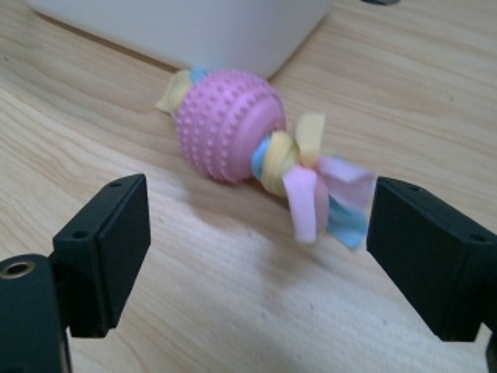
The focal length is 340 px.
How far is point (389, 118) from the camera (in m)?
0.228
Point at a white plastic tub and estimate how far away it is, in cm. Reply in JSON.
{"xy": [210, 34], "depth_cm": 20.0}
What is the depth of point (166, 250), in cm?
16.9
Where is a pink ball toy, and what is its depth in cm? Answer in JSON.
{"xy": [230, 114], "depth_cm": 15.1}
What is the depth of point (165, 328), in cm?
14.7
